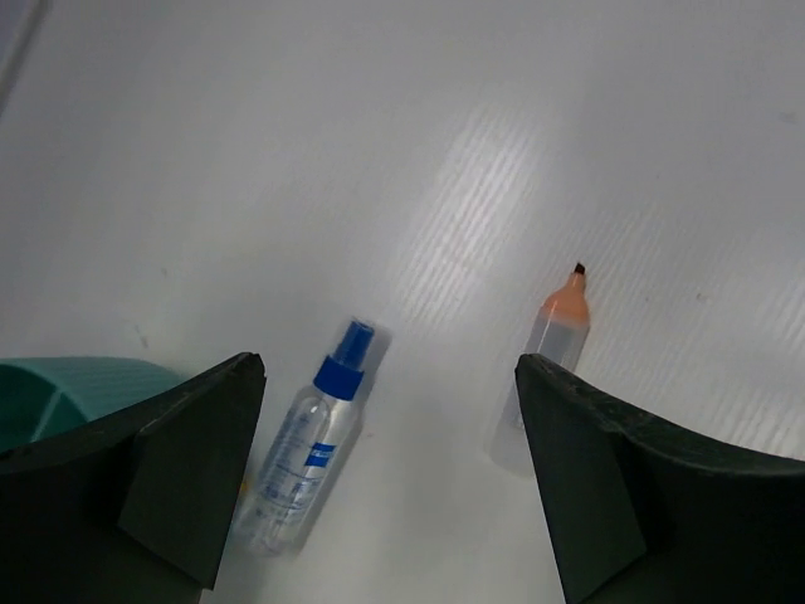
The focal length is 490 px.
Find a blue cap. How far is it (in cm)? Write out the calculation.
Position in the image: (340, 376)
Opposite edges: (330, 394), (365, 324)
Size in pixels = sqrt((365 - 330)**2 + (394 - 324)**2) = 78 px
Actual size ~ 3.9 cm
Depth = focal length * actual size / size in pixels = 490 * 3.9 / 78 = 24.5 cm
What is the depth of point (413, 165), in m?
0.265
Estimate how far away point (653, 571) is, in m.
0.071
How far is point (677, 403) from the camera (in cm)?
22.6
